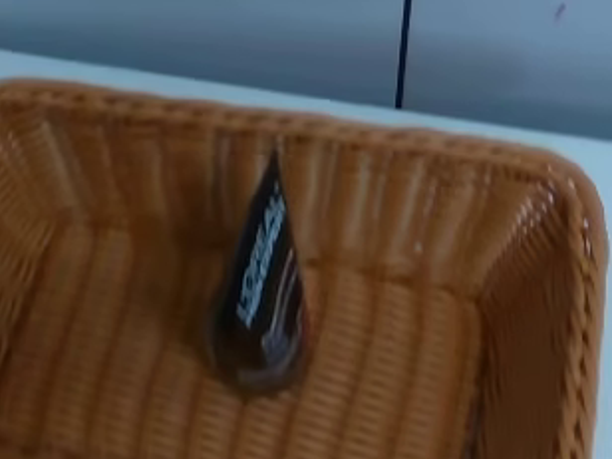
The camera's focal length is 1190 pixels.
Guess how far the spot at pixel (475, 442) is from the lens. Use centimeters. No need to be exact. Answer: About 54 cm.
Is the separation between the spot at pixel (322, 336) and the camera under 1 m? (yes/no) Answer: yes
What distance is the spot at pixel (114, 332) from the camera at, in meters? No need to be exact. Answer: That's 0.57 m.
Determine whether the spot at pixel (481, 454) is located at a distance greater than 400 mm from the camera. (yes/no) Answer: yes
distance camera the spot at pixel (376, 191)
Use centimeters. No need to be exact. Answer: Somewhere near 55 cm.
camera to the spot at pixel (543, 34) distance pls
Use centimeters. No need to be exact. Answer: 60 cm.
